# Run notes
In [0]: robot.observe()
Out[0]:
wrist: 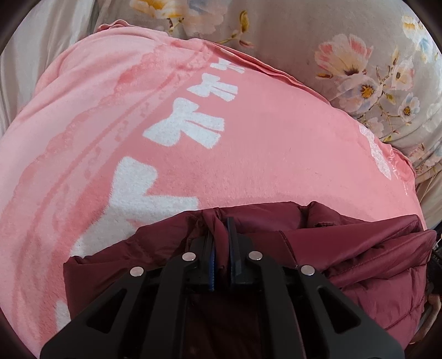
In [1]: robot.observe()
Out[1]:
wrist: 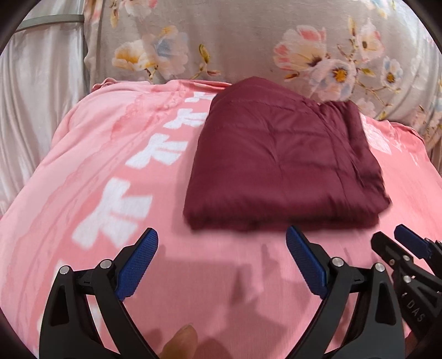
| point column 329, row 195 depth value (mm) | 128 |
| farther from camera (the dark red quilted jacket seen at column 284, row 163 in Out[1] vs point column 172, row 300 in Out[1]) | dark red quilted jacket seen at column 284, row 163 in Out[1] |
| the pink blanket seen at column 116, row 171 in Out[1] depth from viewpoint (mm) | 241 |
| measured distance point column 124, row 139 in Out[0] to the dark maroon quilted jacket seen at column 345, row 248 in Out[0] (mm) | 239 |
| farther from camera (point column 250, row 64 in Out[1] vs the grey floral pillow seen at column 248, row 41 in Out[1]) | point column 250, row 64 in Out[1] |
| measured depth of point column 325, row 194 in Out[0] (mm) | 209 |
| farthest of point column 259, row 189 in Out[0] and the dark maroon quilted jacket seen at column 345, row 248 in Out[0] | point column 259, row 189 in Out[0] |
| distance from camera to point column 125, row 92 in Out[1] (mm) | 415 |
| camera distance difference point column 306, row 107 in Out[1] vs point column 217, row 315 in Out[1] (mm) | 120 |
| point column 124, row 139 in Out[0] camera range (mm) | 170 |
